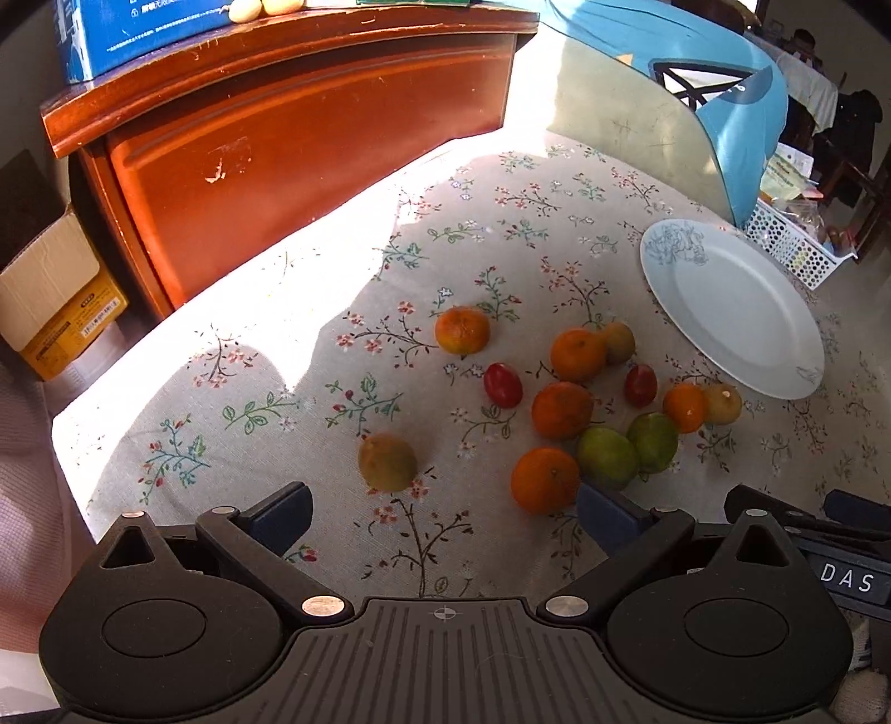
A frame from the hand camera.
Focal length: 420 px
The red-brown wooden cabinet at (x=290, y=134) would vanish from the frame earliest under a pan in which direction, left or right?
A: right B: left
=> A
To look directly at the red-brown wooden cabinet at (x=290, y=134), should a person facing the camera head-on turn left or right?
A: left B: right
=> B
